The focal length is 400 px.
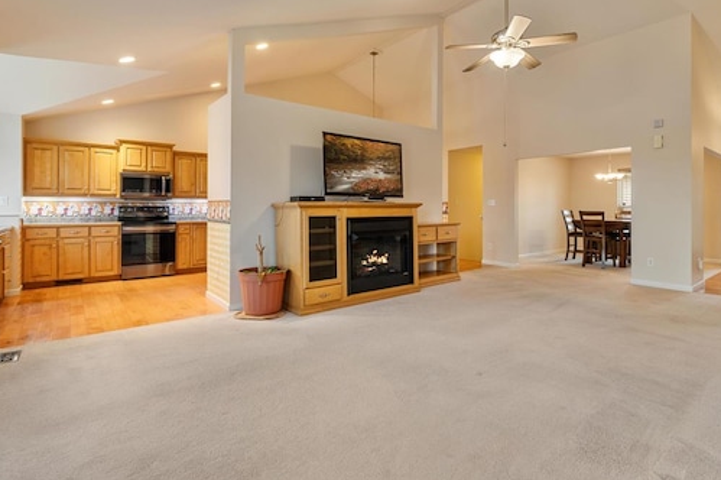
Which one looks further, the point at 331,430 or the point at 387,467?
the point at 331,430

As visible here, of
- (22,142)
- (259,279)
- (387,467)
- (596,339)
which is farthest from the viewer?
(22,142)

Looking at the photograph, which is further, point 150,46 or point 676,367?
point 150,46

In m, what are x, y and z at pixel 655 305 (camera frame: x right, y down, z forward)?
(3.35, 0.74, 4.31)

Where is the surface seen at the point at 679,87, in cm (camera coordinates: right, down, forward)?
(426, -203, 494)

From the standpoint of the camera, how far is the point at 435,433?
196 cm

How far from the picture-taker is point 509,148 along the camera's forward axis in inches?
286

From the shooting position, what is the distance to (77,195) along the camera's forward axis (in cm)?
638

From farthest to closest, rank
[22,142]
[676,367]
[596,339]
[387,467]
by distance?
[22,142] > [596,339] > [676,367] > [387,467]

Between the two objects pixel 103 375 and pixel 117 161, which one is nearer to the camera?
pixel 103 375

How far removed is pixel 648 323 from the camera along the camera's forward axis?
3.66 m

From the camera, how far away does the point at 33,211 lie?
6256 mm

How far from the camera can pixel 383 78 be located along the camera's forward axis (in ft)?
26.9

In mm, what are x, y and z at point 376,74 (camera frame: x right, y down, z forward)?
(348, -3381, 8057)

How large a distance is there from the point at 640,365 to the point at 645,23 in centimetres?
496

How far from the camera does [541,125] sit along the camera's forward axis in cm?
679

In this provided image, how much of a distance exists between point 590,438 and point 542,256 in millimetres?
7743

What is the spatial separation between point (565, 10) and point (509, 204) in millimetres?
3238

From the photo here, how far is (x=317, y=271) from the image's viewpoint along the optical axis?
14.3ft

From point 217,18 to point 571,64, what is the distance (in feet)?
17.7

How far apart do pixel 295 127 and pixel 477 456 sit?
412 centimetres

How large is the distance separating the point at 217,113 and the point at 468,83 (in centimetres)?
515

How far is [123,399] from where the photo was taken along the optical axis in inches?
97.3
